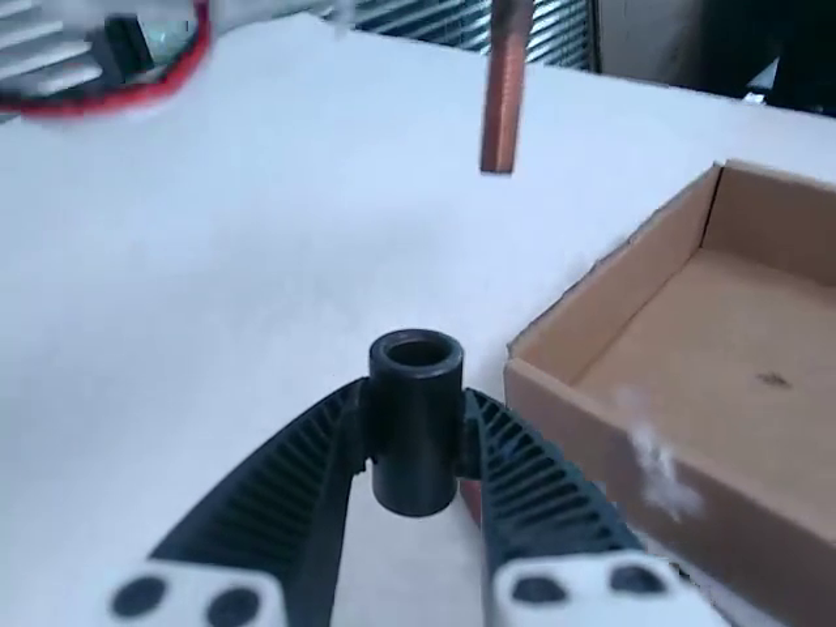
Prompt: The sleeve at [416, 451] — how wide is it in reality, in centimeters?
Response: 1.9 centimeters

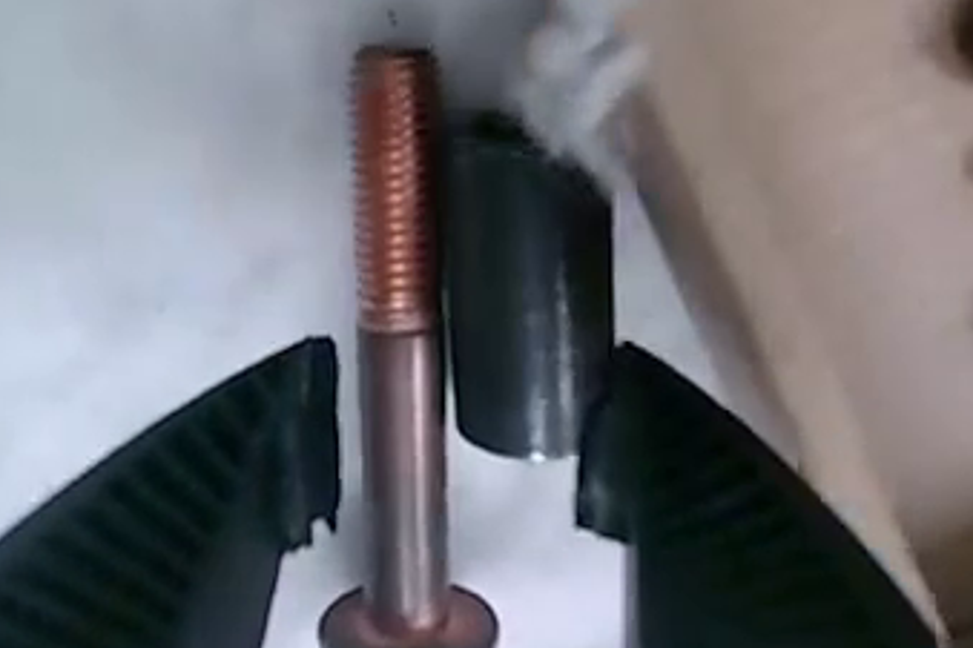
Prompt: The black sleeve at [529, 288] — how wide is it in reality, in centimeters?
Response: 1.7 centimeters

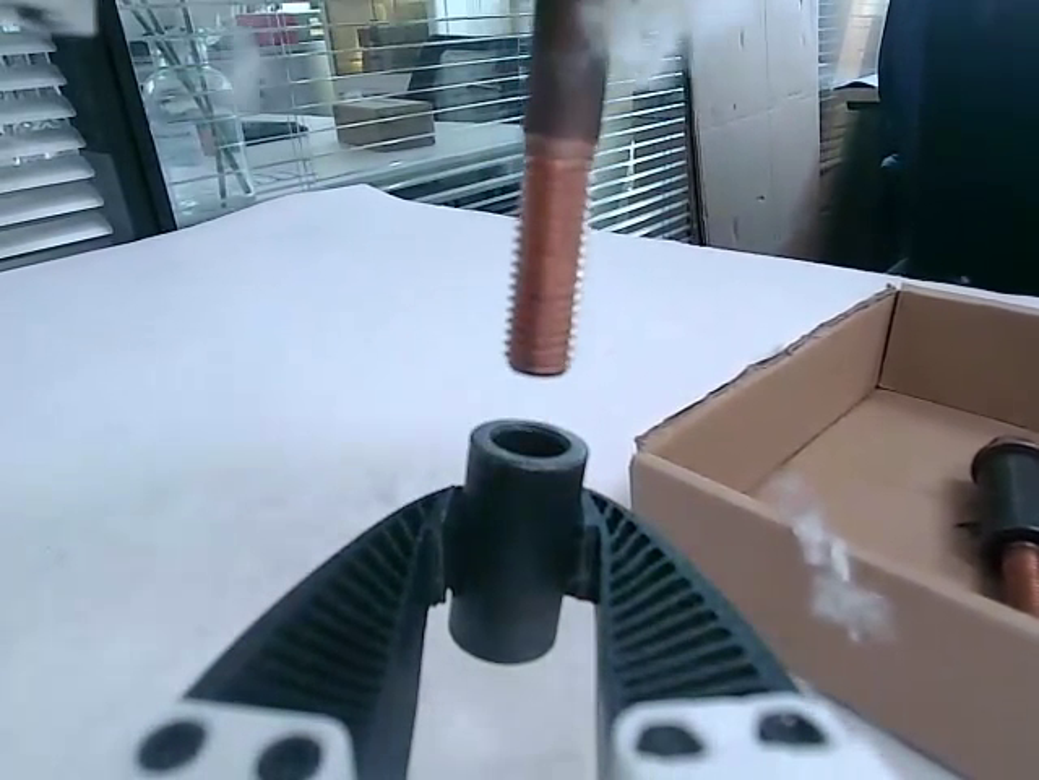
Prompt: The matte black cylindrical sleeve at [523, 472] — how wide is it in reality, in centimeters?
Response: 2.2 centimeters

